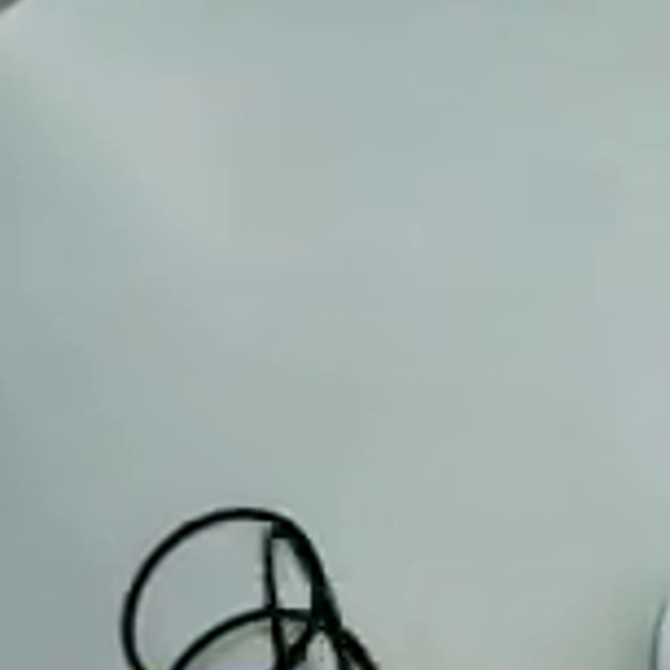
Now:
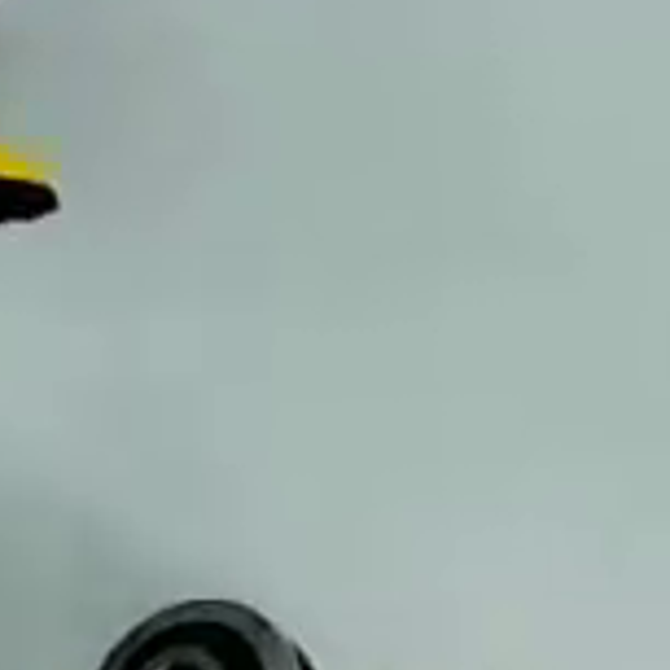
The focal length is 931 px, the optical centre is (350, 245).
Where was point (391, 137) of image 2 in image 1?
out of view
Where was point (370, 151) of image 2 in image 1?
out of view
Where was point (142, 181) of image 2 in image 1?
[603, 3]
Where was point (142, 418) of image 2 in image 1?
[648, 268]
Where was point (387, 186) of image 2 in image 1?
out of view
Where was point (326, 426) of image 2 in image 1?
out of view
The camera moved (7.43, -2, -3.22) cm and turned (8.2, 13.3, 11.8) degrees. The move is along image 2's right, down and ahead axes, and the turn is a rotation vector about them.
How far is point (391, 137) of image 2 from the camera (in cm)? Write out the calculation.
In image 1: out of view, so can't triangulate
Depth: about 28.7 cm
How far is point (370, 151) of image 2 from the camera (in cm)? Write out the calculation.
In image 1: out of view, so can't triangulate
Depth: about 28.5 cm
